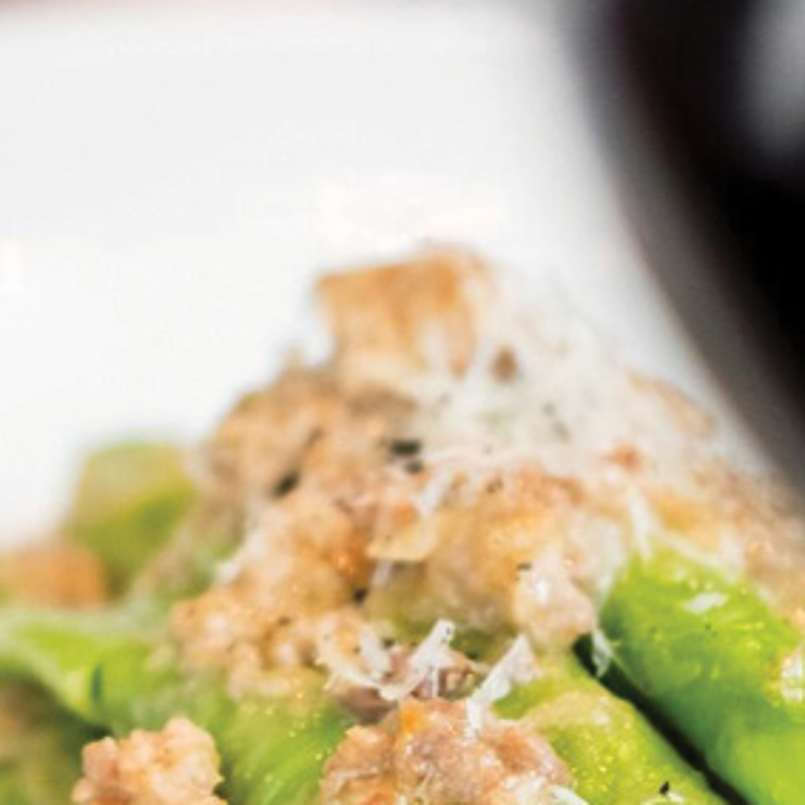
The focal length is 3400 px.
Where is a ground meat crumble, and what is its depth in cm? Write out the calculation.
Pixel: (448, 775)
Endpoints: (328, 763), (567, 783)
Apparent size = sqrt((567 - 328)^2 + (783 - 763)^2) = 240 px
Actual size: about 2.4 cm
Depth = focal length * actual size / apparent size = 3400 * 2.4 / 240 = 34.0 cm
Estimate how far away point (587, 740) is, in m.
0.348
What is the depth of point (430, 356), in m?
0.393
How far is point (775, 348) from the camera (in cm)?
24.1
